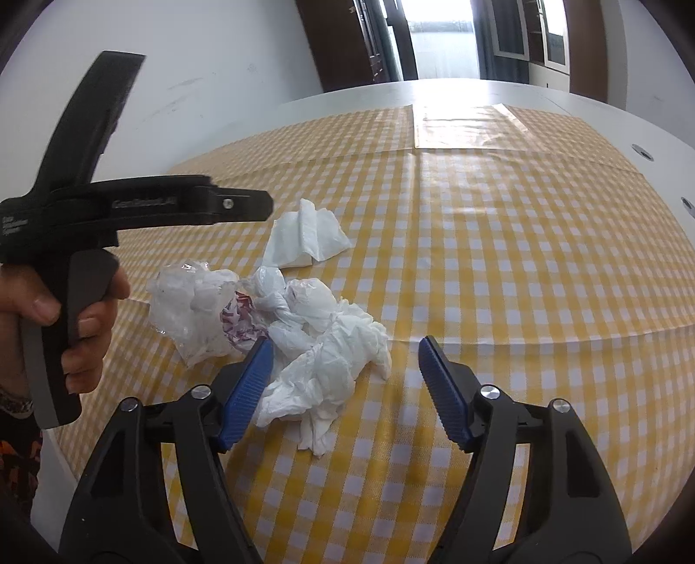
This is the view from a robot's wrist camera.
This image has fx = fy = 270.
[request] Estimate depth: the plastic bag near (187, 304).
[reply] About 16.6cm.
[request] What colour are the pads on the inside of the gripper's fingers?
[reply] Blue
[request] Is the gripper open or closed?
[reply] Open
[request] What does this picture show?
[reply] A gripper reaches toward crumpled tissues and plastic on a table with a checked cloth, while a hand holds a black device at the left.
